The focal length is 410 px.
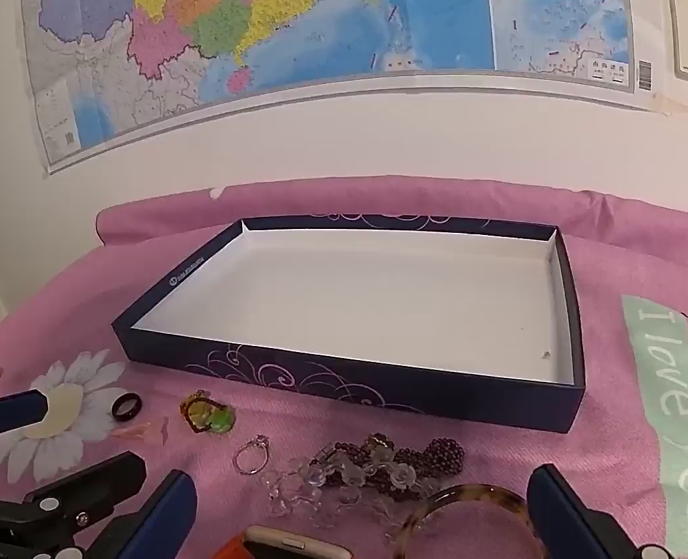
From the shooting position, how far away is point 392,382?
0.19 metres

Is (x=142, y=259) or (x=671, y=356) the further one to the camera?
(x=142, y=259)

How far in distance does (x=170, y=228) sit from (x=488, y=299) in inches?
17.54

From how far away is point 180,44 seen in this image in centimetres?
42.8

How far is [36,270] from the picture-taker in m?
0.84

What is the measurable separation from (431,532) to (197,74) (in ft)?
1.71

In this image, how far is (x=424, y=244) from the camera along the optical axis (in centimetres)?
34.0

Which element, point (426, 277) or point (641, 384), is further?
point (426, 277)

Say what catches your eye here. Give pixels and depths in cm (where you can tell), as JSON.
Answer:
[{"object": "silver ring", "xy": [251, 456]}, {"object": "shallow dark blue box", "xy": [358, 382], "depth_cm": 19.5}]

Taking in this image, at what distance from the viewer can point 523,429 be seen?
0.563ft

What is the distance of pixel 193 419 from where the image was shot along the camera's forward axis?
203mm

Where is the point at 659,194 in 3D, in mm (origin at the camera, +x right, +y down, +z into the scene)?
(306, -102, 311)

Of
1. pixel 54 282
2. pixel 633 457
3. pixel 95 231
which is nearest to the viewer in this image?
pixel 633 457

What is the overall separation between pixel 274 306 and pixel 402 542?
0.20m

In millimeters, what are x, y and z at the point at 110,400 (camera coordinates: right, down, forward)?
(-159, 74, 234)

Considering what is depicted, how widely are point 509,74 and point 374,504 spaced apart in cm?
36.9

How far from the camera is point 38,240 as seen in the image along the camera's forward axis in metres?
0.77

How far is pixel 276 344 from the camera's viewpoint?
25.9cm
